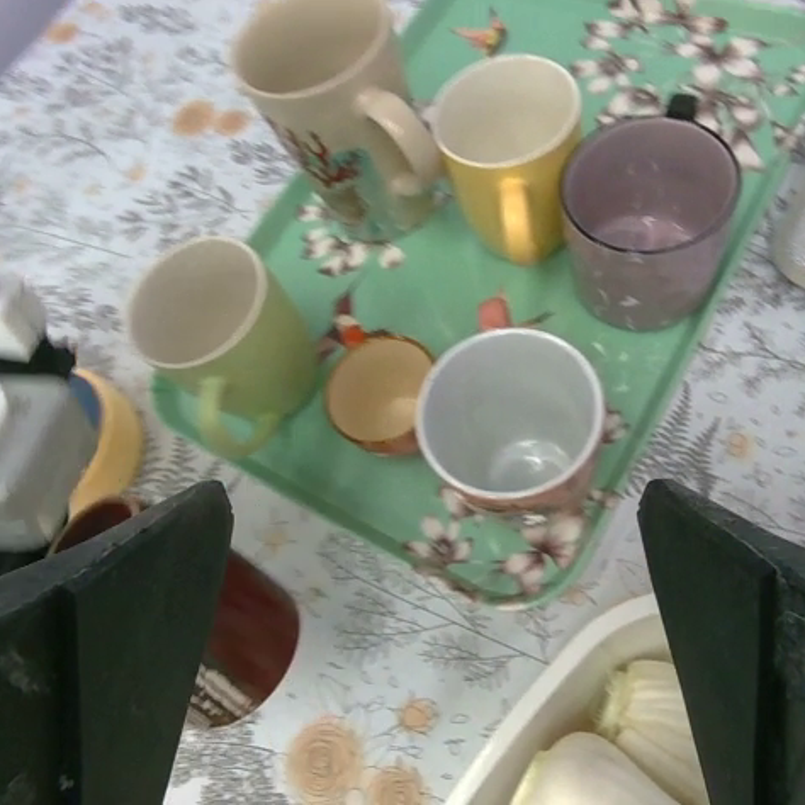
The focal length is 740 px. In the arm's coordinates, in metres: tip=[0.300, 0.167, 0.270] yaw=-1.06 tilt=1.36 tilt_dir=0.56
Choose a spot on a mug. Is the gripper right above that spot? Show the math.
Mug: at (247, 644)
Spot straight below the gripper: (554, 672)
Error right in the image: about -0.103 m
Error up in the image: about -0.005 m, ignoring height (the point only appears above the landing spot because of the viewpoint)
Image right, in the arm's axes = (cos(yaw), sin(yaw)) = (cos(-1.06), sin(-1.06)) = (0.489, -0.872)
Image up, in the arm's axes = (-sin(yaw), cos(yaw)) = (0.872, 0.489)
Move = error right * image right + error up * image up = -0.103 * (0.489, -0.872) + (-0.005) * (0.872, 0.489) = (-0.055, 0.087) m
New position = tip + move = (0.300, 0.167) + (-0.055, 0.087) = (0.245, 0.254) m
Length of the move = sqrt((-0.055)^2 + 0.087^2) = 0.103 m
Lined up (within 0.02 m)? 0.103 >= 0.02, so no
